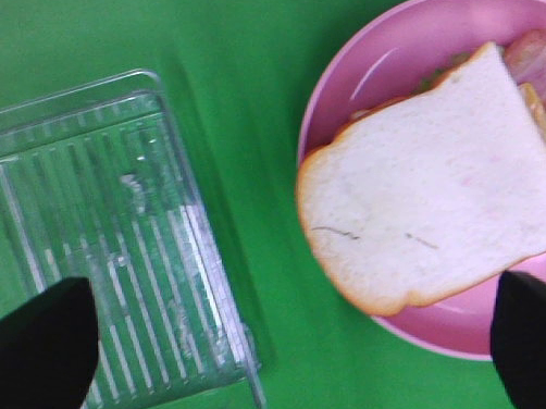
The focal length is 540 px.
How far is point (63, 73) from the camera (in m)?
0.32
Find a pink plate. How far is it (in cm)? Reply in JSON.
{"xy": [412, 39], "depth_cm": 31.3}
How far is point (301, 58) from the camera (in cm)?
32.6
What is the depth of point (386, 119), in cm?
29.0
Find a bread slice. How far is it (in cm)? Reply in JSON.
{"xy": [439, 189], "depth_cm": 28.5}
